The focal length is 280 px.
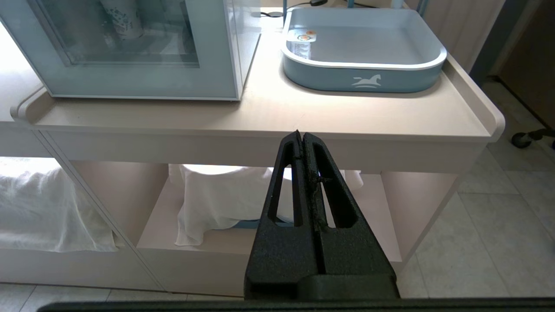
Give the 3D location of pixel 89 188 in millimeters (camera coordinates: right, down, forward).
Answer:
(-454, 75, 672)

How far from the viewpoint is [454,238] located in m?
1.35

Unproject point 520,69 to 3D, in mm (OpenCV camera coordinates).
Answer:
(1820, -655, 2064)

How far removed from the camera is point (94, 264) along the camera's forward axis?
980 mm

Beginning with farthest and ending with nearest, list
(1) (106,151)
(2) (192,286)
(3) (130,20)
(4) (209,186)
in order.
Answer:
(2) (192,286), (4) (209,186), (1) (106,151), (3) (130,20)

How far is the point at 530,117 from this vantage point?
1.93 metres

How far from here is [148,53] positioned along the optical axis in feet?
1.56

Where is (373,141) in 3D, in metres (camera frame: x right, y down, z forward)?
(0.167, -0.027, 0.487)

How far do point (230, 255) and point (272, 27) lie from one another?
689 mm

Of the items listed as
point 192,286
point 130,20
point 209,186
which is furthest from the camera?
point 192,286

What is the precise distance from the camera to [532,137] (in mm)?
1745

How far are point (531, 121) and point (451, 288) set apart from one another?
1478 mm

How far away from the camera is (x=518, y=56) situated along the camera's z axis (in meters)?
2.07

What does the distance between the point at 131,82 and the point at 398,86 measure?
0.51 meters

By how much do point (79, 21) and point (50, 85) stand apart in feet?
0.54

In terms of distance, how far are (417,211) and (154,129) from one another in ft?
2.16

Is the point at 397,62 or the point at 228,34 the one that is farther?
the point at 397,62

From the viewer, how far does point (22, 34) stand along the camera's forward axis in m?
0.47

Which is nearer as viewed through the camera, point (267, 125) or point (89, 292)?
point (267, 125)

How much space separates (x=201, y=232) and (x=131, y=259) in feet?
0.91

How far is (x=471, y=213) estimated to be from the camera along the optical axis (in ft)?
4.72

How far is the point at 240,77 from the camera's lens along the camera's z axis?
52.5 cm

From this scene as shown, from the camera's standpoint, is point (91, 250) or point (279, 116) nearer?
point (279, 116)
